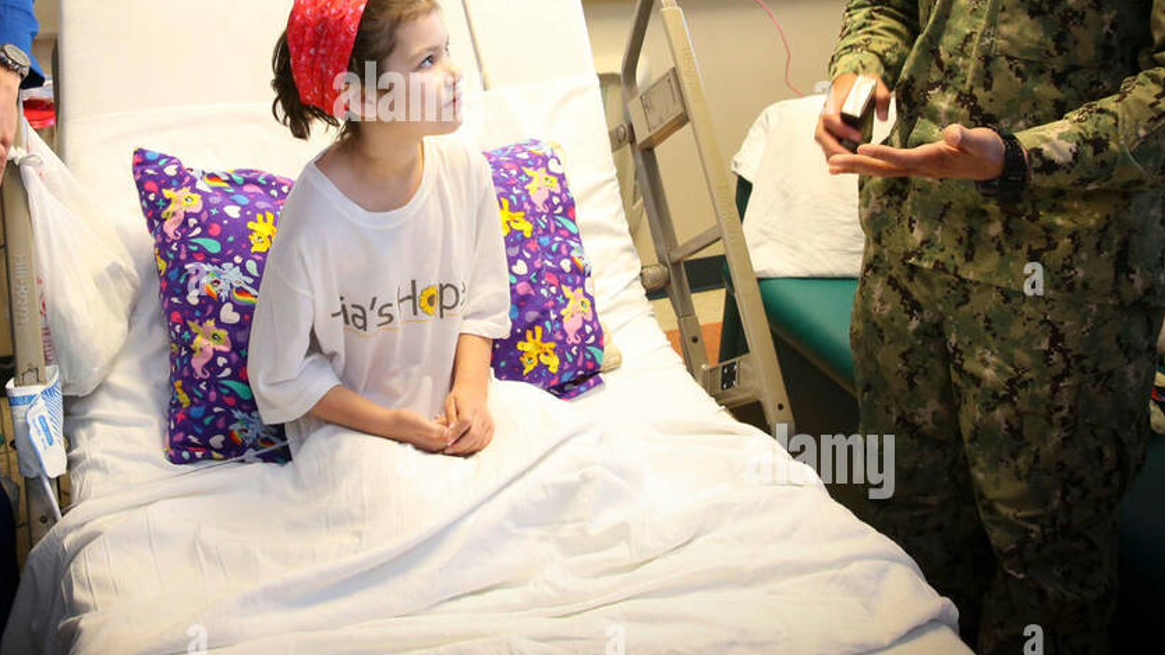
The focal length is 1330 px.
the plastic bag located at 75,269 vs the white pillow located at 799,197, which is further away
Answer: the white pillow
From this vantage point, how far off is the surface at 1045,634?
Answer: 1.62 m
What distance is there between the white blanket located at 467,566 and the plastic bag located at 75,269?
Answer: 0.65 m
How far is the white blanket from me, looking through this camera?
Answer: 1.38 m
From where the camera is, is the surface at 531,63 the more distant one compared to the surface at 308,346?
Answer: yes
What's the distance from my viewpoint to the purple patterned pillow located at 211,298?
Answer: 1.68 m
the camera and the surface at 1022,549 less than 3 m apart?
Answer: yes
